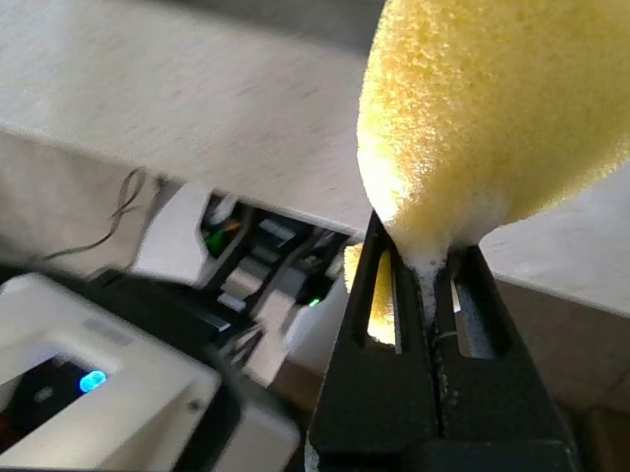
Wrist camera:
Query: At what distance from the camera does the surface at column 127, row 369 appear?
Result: 0.422 m
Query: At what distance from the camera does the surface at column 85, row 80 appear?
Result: 0.316 m
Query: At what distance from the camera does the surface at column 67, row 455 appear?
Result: 0.320 m
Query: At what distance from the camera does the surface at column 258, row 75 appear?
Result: 0.284 m
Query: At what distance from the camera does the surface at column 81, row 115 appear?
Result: 0.329 m
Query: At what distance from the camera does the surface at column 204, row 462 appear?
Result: 0.437 m
